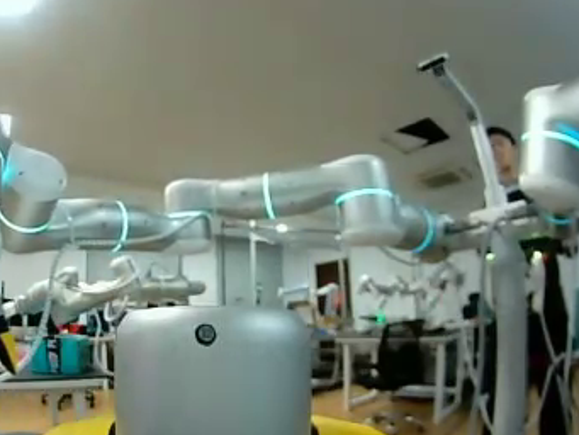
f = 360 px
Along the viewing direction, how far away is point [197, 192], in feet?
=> 2.6 ft.
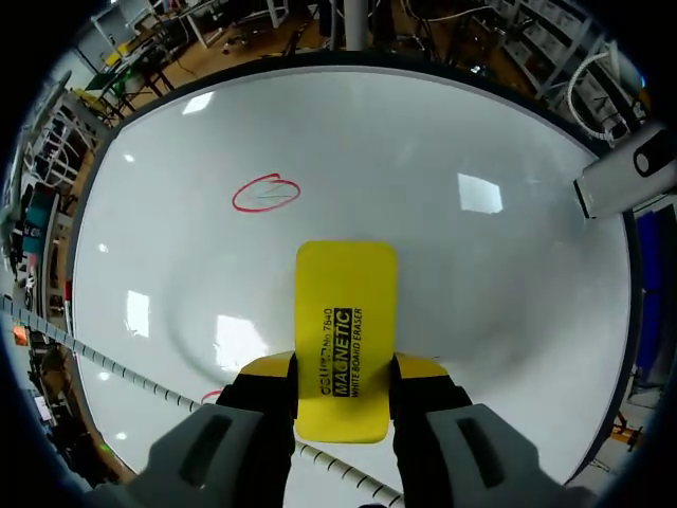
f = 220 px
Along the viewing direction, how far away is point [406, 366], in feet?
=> 0.3 ft.
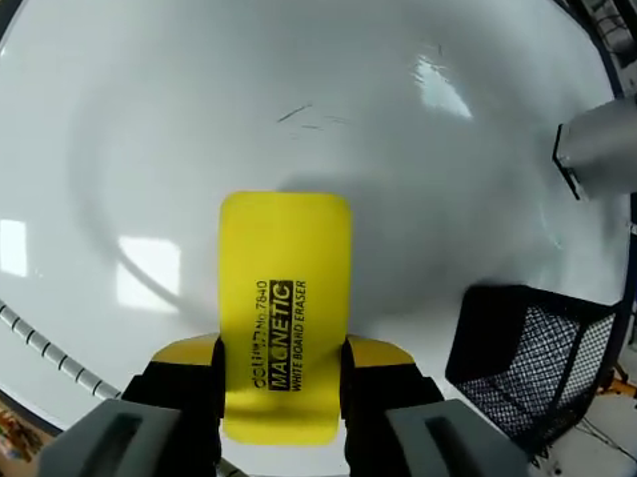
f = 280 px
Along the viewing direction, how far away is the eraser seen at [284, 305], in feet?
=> 0.3 ft.
